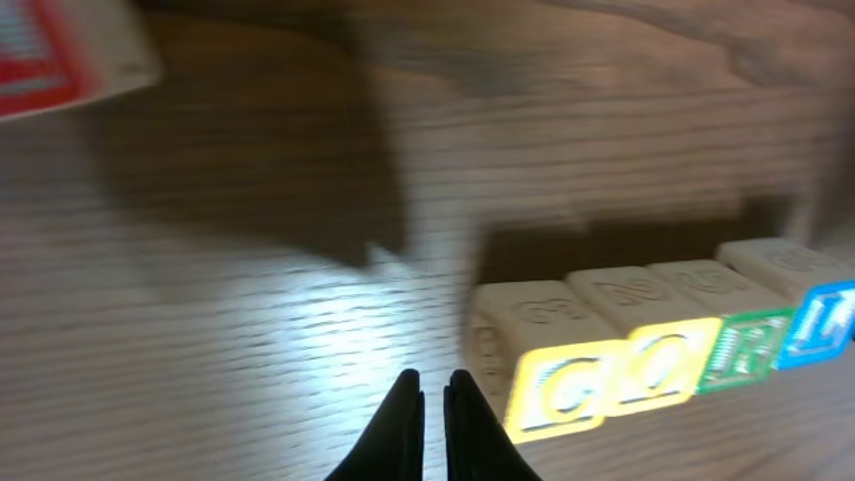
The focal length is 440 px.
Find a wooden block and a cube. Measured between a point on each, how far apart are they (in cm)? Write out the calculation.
Wooden block: at (669, 326), depth ≈ 11.0 cm
Cube: at (755, 311), depth ≈ 11.9 cm
Offset in the image plane ≈ 2.9 cm
Depth offset = 11.9 − 11.0 = 0.9 cm
Total distance = √(offset in the image plane² + depth offset²) = √(2.9² + 0.9²) = 3.0 cm
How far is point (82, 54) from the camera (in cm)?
5.4
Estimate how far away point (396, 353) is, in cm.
12.5
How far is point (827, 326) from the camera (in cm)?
13.2
